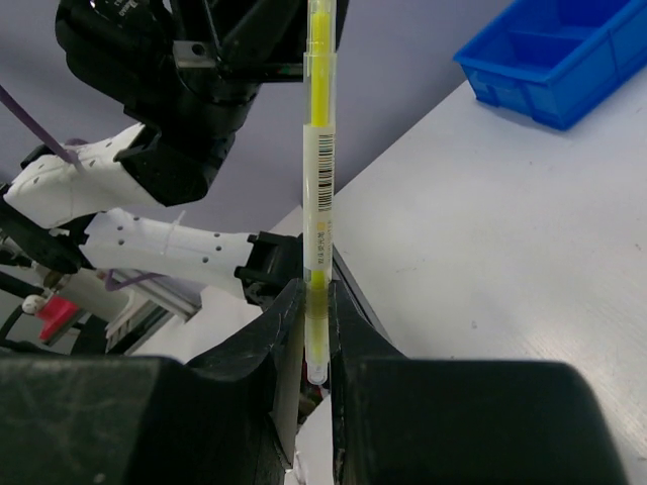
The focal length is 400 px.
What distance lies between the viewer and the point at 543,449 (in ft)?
0.097

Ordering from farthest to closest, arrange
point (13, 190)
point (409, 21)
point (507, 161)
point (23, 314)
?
1. point (23, 314)
2. point (409, 21)
3. point (507, 161)
4. point (13, 190)

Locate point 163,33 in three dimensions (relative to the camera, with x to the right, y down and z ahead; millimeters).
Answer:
(-103, -125, 239)

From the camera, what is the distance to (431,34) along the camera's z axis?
68.4 centimetres

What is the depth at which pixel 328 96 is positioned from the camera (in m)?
0.116

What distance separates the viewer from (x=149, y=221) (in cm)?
45.8

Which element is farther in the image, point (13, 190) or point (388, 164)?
point (388, 164)

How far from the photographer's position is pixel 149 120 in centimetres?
28.0

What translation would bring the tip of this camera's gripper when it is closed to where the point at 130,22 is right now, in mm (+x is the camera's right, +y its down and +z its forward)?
(-113, -147, 82)

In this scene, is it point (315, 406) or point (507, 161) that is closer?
point (315, 406)

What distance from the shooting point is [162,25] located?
238 mm

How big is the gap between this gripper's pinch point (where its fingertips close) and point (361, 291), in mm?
389

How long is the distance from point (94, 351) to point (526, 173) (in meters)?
1.430

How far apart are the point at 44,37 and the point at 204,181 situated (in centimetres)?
43.6

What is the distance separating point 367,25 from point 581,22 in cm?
31.6

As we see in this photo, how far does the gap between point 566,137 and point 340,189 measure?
403 millimetres

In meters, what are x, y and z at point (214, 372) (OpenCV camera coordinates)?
(-0.020, 0.023, 0.068)

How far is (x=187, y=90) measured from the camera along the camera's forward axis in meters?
0.252

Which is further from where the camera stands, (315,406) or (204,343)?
(204,343)

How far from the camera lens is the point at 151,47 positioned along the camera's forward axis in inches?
9.36

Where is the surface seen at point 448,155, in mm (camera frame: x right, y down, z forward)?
(174, -127, 596)

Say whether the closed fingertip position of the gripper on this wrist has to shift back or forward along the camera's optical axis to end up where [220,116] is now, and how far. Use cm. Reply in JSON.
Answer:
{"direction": "forward", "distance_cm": 12.1}

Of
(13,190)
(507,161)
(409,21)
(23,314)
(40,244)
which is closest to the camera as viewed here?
(13,190)

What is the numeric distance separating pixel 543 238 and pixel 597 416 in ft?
1.415

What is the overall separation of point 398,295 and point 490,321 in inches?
4.81

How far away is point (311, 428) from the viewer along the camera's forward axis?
17.40 inches

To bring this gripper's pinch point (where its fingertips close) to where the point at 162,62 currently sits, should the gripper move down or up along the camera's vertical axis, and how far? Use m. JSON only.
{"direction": "up", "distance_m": 0.130}
